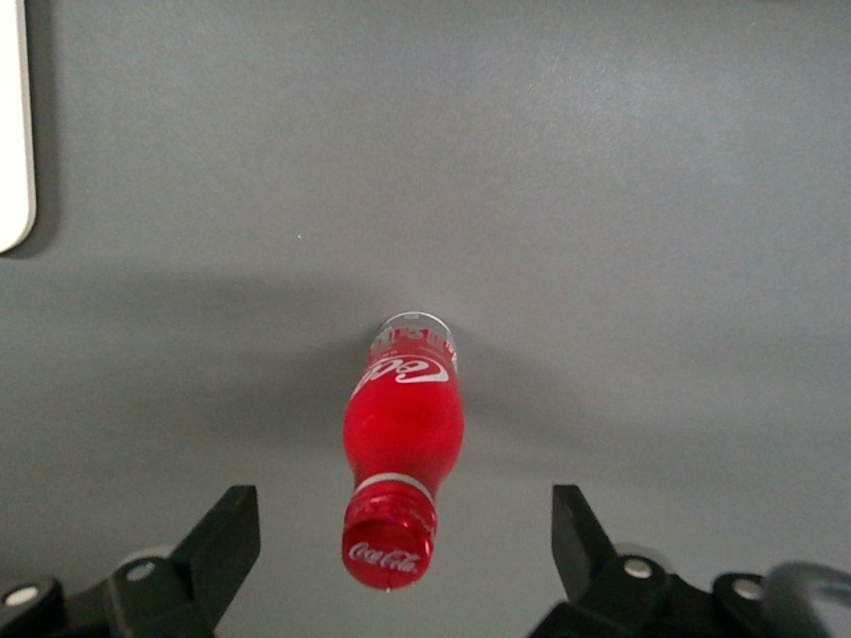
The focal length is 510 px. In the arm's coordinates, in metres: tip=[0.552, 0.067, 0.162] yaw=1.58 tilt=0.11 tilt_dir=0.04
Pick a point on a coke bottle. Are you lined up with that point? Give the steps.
Coke bottle: at (404, 445)
Where the gripper would land: (399, 495)
Gap right in the picture: about 0.000 m
Gap up in the picture: about 0.005 m
Picture right, in the arm's axes = (cos(yaw), sin(yaw)) = (cos(1.58), sin(1.58)) = (-0.009, 1.000)
Picture up, in the arm's axes = (-sin(yaw), cos(yaw)) = (-1.000, -0.009)
Move = gap right * picture right + gap up * picture up = 0.000 * (-0.009, 1.000) + 0.005 * (-1.000, -0.009) = (-0.005, 0.000) m
Goal = tip + move = (0.552, 0.067) + (-0.005, 0.000) = (0.547, 0.067) m
Length of the move = sqrt((-0.005)^2 + 0.000^2) = 0.005 m
Lined up (within 0.02 m)? 0.005 < 0.02, so yes
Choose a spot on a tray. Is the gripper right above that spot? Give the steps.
Tray: at (12, 133)
Where the gripper would land: (399, 495)
Gap right in the picture: about -0.224 m
Gap up in the picture: about 0.127 m
Picture right, in the arm's axes = (cos(yaw), sin(yaw)) = (cos(1.58), sin(1.58)) = (-0.009, 1.000)
Picture up, in the arm's axes = (-sin(yaw), cos(yaw)) = (-1.000, -0.009)
Move = gap right * picture right + gap up * picture up = -0.224 * (-0.009, 1.000) + 0.127 * (-1.000, -0.009) = (-0.125, -0.225) m
Goal = tip + move = (0.552, 0.067) + (-0.125, -0.225) = (0.427, -0.158) m
Length of the move = sqrt((-0.125)^2 + (-0.225)^2) = 0.257 m
Lined up (within 0.02 m)? 0.257 >= 0.02, so no
